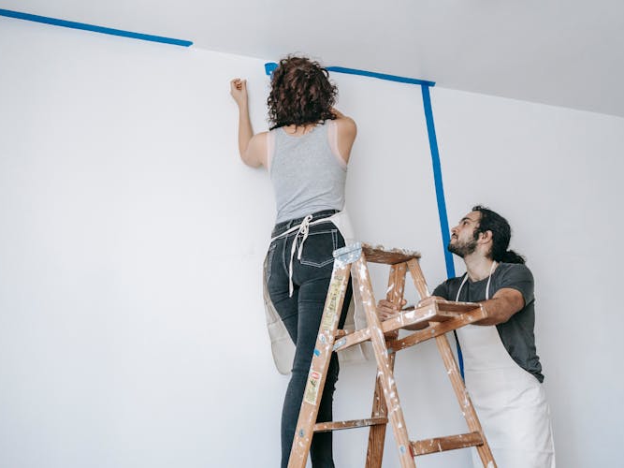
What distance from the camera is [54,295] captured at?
206 centimetres

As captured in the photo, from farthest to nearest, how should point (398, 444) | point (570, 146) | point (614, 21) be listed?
1. point (570, 146)
2. point (614, 21)
3. point (398, 444)

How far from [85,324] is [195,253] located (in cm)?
46

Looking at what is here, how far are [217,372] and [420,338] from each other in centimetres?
74

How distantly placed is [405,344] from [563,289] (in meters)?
1.38

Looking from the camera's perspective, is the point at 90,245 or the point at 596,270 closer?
the point at 90,245

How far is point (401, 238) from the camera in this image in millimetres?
2698

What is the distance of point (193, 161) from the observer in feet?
7.89

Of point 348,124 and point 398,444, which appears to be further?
point 348,124

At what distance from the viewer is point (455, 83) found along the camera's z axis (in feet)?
10.1

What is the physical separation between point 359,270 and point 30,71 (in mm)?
1483

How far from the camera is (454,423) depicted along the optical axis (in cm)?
248

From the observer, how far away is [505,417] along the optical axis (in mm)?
2177

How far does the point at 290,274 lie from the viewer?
194 centimetres

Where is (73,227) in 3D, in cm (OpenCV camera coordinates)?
(-85, -2, 216)

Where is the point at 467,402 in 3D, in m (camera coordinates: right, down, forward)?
(0.47, 0.51, 1.81)

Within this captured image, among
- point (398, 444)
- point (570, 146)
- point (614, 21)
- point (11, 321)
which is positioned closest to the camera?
point (398, 444)

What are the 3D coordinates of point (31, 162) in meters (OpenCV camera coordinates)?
(-1.00, -0.26, 2.17)

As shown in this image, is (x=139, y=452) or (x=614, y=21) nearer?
(x=139, y=452)

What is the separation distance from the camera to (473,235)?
8.34 feet

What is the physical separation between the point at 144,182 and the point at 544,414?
5.63 feet

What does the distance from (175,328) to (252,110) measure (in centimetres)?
98

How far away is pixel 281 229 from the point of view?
205 cm
